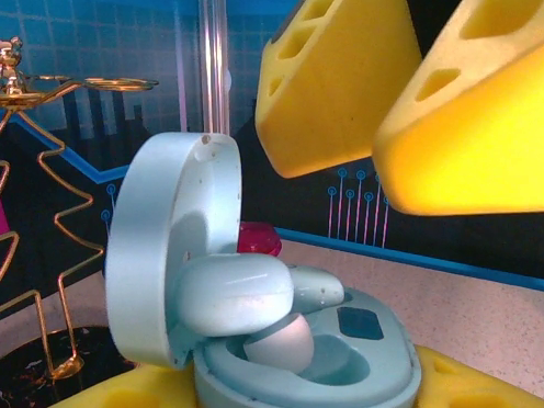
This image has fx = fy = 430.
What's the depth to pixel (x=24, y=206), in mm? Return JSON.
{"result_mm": 583}

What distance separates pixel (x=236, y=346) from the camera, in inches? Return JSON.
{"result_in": 3.0}

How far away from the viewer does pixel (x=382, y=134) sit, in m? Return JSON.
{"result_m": 0.065}

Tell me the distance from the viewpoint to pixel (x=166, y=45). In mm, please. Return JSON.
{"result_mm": 763}

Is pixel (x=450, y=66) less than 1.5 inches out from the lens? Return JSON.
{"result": false}

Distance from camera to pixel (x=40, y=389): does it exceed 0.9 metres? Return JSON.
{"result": false}

